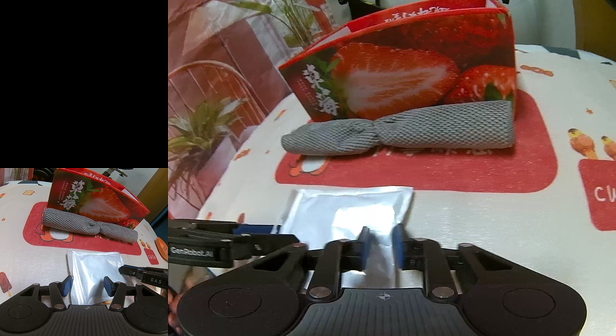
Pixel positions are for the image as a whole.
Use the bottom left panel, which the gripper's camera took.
### Is the silver foil pouch near (94, 266) more than 40 centimetres from where the picture was taken?
no

### Estimate the camera's range to the spot at pixel (140, 185). (in centimeters)
58.4

### Which object lies further away from the lens, the spot at pixel (31, 274) or the red strawberry box near (96, 200)?
red strawberry box near (96, 200)

### Which of the spot at pixel (124, 235) and the red mat near (76, 244) is at the greater distance from the camera?
spot at pixel (124, 235)

### How far does the camera sit from the spot at pixel (25, 298)? (in centimeters)
6.1

### Range to the spot at pixel (85, 229)? (in centimeters)
22.4

### Distance of the spot at pixel (49, 233) from the lens? (in centimeters)
20.6

### From the camera, how far is the spot at pixel (85, 238)? (in centimeters)
24.1

